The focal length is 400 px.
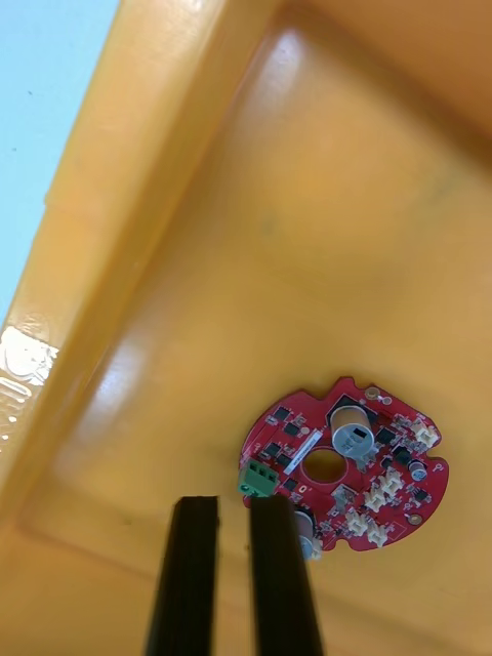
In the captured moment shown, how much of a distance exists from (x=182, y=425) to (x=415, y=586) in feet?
0.56

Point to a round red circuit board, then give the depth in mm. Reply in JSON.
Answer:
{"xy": [383, 482], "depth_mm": 174}

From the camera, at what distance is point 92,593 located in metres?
0.21

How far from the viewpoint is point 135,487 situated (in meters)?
0.20

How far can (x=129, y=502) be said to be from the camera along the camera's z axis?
0.676ft

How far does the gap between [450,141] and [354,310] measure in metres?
0.07

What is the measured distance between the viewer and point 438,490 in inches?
6.99

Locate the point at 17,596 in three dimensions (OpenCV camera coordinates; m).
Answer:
(-0.105, 0.134, 0.192)

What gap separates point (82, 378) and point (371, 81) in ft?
0.51

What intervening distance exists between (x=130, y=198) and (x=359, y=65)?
0.305 feet

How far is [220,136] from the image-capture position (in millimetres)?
136

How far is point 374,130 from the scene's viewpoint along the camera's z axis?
134 millimetres

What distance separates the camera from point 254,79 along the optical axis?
129 millimetres

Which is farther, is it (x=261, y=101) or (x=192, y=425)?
(x=192, y=425)

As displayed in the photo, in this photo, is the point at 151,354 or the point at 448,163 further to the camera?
the point at 151,354

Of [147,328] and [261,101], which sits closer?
[261,101]

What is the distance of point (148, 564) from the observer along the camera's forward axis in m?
0.23

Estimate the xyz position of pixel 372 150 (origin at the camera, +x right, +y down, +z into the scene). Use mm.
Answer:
(47, -57, 137)
